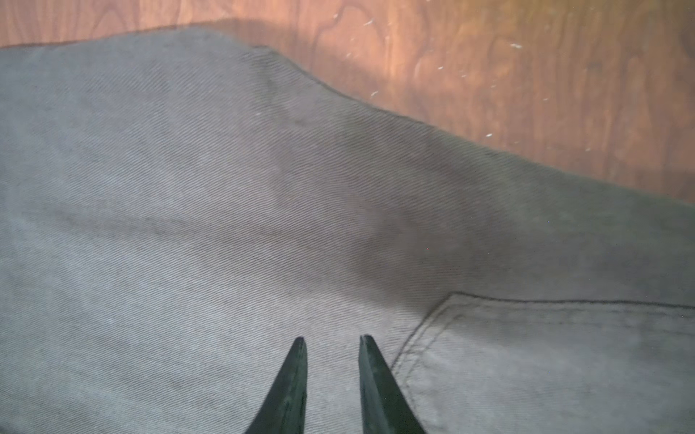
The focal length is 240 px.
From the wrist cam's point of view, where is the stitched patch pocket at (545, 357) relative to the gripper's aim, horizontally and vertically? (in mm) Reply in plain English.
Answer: Move 107 mm to the right and 29 mm down.
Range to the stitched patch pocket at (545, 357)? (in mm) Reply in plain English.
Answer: The stitched patch pocket at (545, 357) sits about 123 mm away.
